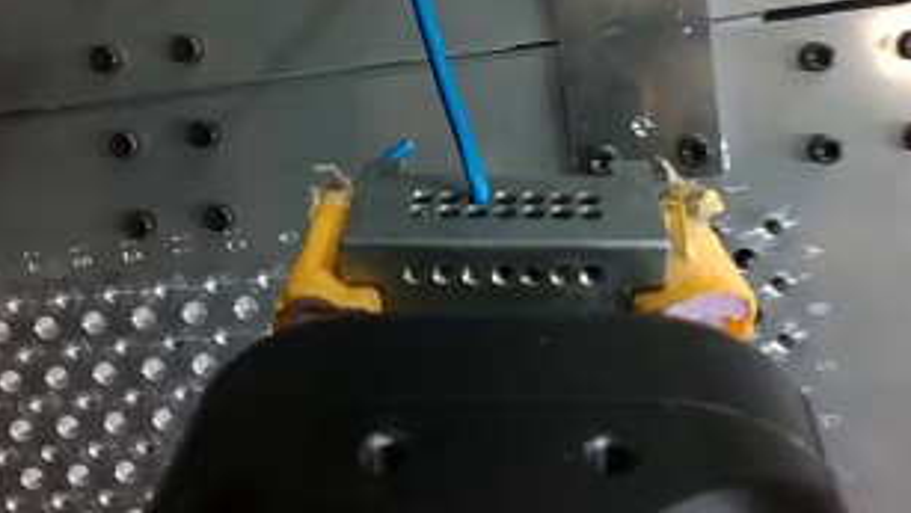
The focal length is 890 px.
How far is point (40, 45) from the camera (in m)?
0.346
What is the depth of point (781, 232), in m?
0.323
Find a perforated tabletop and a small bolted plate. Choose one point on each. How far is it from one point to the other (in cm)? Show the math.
Perforated tabletop: pixel (25, 170), depth ~ 34.8 cm
Small bolted plate: pixel (633, 25), depth ~ 31.4 cm
Difference across the image ~ 23.7 cm
Depth difference = 34.8 - 31.4 = 3.4 cm
Distance = sqrt(difference across the image**2 + depth difference**2) = sqrt(23.7**2 + 3.4**2) = 23.9 cm
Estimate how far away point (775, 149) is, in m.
0.318
